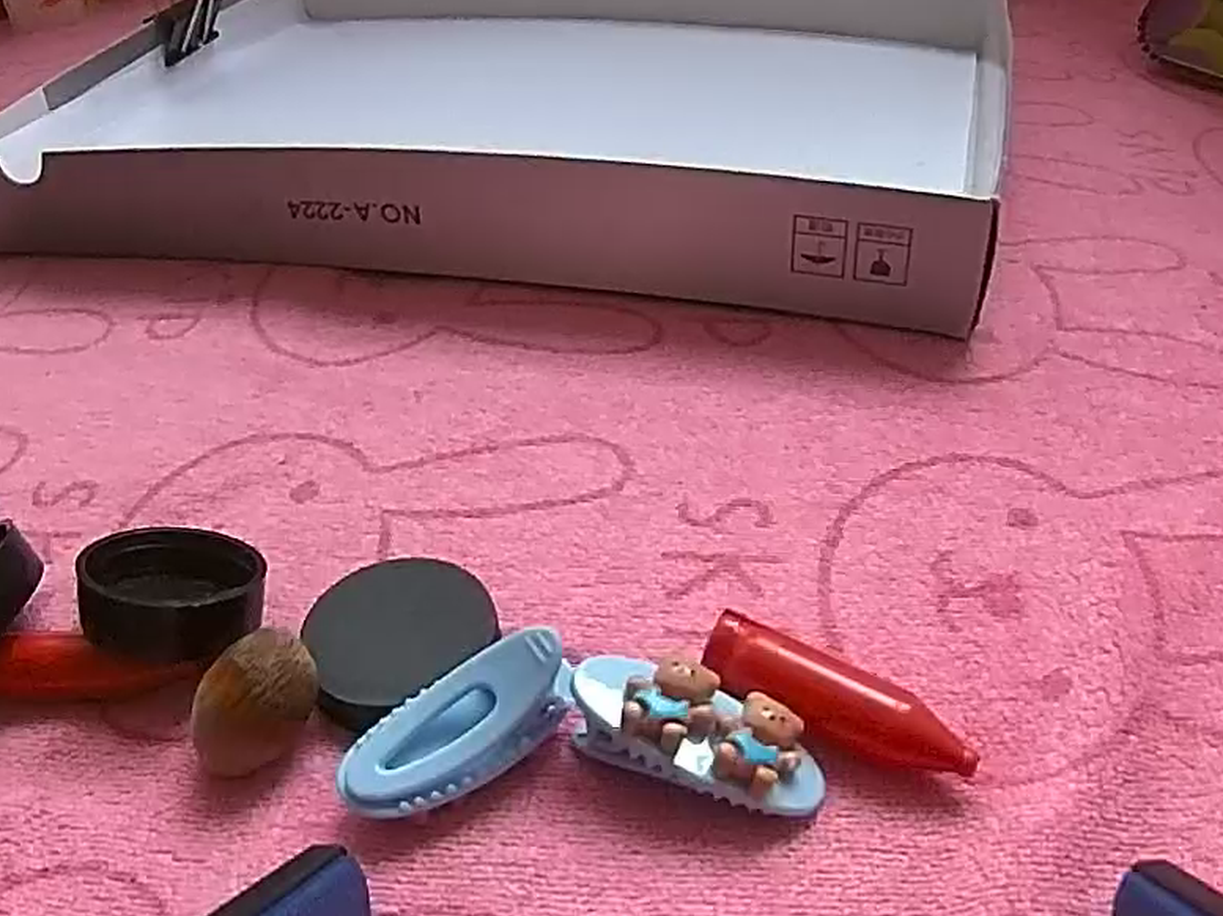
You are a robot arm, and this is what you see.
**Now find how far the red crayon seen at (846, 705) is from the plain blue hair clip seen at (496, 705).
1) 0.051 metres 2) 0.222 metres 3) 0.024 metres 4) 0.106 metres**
1

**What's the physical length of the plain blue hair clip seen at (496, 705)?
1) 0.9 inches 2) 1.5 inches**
2

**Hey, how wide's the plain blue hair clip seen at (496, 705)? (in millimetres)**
16 millimetres

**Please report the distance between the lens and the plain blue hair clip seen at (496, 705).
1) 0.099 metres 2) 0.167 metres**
2

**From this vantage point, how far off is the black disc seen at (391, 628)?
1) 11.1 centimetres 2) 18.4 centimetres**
2

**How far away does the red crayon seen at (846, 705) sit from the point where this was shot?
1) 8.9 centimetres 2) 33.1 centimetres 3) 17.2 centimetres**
3

